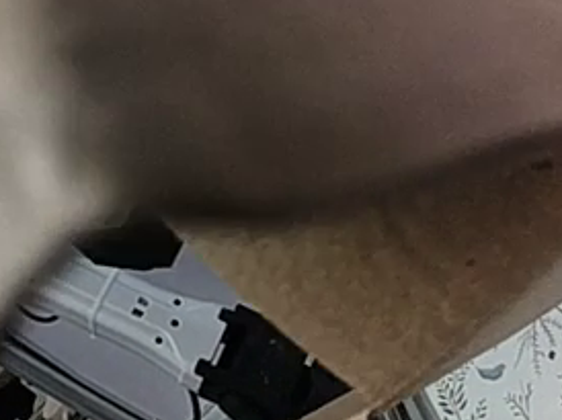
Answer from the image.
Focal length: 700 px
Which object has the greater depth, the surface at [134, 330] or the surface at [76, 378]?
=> the surface at [76, 378]
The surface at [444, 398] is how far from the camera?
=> 52.5 centimetres
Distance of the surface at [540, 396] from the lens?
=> 45.0 centimetres
